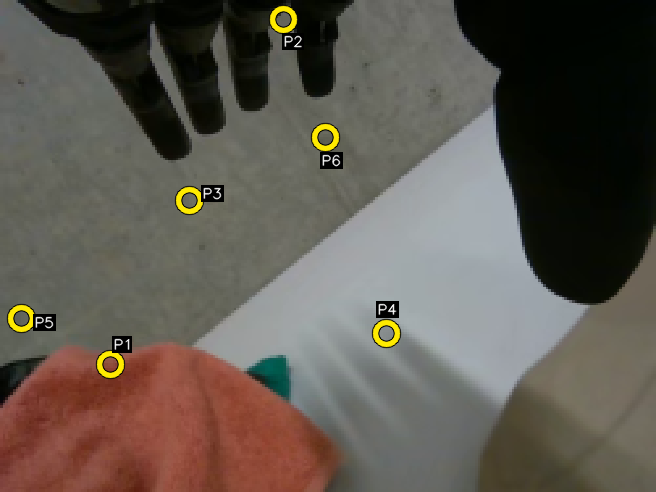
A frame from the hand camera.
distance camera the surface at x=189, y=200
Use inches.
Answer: 21.2 inches from the camera.
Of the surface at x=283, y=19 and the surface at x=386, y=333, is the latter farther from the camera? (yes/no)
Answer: no
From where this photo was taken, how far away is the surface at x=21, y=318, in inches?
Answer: The depth is 19.7 inches.
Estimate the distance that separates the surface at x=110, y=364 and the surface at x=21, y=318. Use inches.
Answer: My estimate is 14.4 inches.
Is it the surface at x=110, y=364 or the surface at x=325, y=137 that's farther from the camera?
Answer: It's the surface at x=325, y=137.
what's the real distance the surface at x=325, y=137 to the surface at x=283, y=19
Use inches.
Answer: About 6.5 inches apart.
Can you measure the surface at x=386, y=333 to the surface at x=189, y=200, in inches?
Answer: About 13.8 inches.
